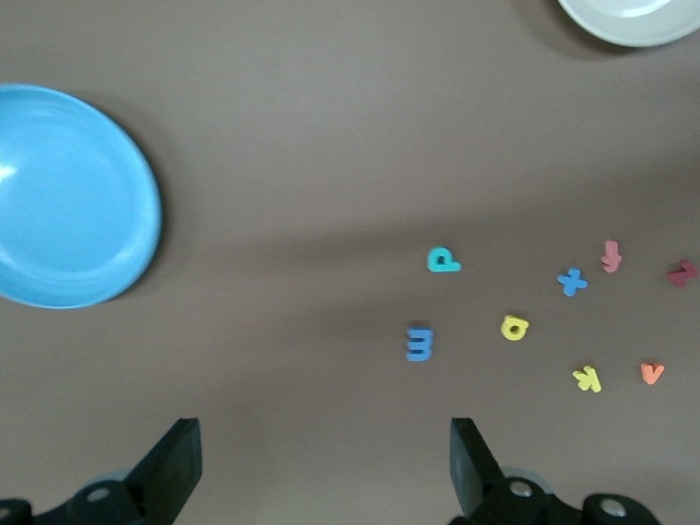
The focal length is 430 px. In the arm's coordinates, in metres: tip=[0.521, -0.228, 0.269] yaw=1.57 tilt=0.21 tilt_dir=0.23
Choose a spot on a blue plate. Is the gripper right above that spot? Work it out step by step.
Blue plate: at (66, 197)
Spot straight below the gripper: (329, 251)
Gap right in the image ~ -0.245 m
Gap up in the image ~ 0.063 m
Image right, in the arm's axes = (cos(yaw), sin(yaw)) = (cos(1.57), sin(1.57)) = (0.001, 1.000)
Image up, in the arm's axes = (-sin(yaw), cos(yaw)) = (-1.000, 0.001)
Move = gap right * image right + gap up * image up = -0.245 * (0.001, 1.000) + 0.063 * (-1.000, 0.001) = (-0.063, -0.245) m
Goal = tip + move = (0.521, -0.228) + (-0.063, -0.245) = (0.458, -0.473) m
Length of the move = sqrt((-0.063)**2 + (-0.245)**2) = 0.253 m
Lined up (within 0.02 m)? 0.253 >= 0.02, so no
